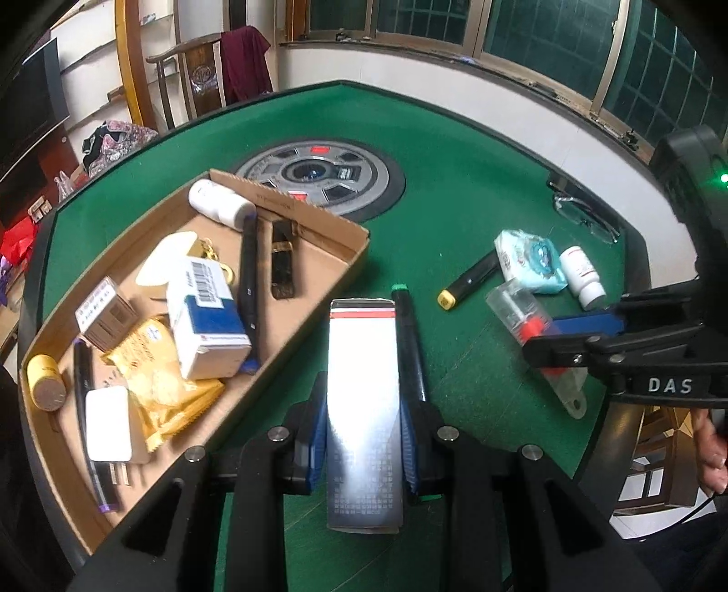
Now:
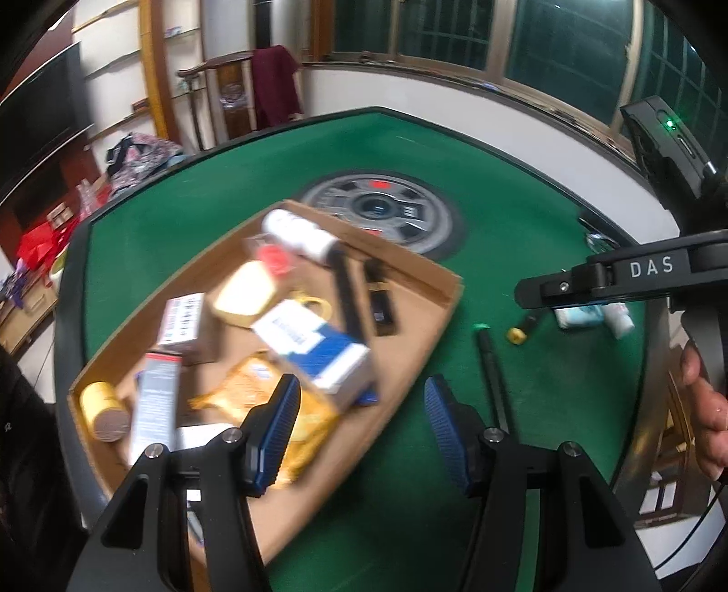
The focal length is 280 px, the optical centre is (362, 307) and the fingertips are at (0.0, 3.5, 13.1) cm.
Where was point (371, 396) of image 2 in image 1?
[252, 363]
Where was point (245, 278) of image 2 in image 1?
[163, 249]
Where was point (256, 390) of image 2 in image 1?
[143, 349]
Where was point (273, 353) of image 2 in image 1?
[170, 318]
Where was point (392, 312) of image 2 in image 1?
[295, 274]
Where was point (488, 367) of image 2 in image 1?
[402, 331]
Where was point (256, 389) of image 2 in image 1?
[144, 348]
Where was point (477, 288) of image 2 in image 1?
[405, 246]
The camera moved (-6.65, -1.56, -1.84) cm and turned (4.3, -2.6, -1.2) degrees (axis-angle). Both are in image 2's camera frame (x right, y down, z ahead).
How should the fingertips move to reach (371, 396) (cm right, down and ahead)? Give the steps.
In image 1: (252, 363)
Lens distortion: small
With the camera's turn undone = (252, 363) rotated by (-4.3, 2.6, 1.2) degrees = (263, 382)
Disparity in x = 263 - 371 = -108 px
Pixels from centre = 263 - 362 = -99 px
Depth = (focal length * move right - pixels from centre * move ahead) / disparity = (280 * (-6.65) - (-99) * (-1.84)) / (-108) = (-1862 - 182.16) / (-108) = -2044.16 / (-108) = 18.9 cm
Right of the camera ~ 0.6 cm
Down from the camera ~ 6.2 cm
From the fingertips = (right, down, depth) - fingertips = (0.6, 6.2, 18.9) - (0.0, 3.5, 13.1) = (0.6, 2.7, 5.8) cm
Between the fingers? no
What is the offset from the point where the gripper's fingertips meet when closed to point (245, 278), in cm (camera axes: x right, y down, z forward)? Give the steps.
In image 1: (163, 249)
Lens distortion: too large to triangulate
Depth ~ 22.7 cm
Right of the camera ~ -10.2 cm
Down from the camera ~ -2.5 cm
From the fingertips = (right, down, depth) - fingertips = (-10.2, -2.5, 22.7) - (0.0, 3.5, 13.1) = (-10.2, -6.0, 9.6) cm
Between the fingers? no
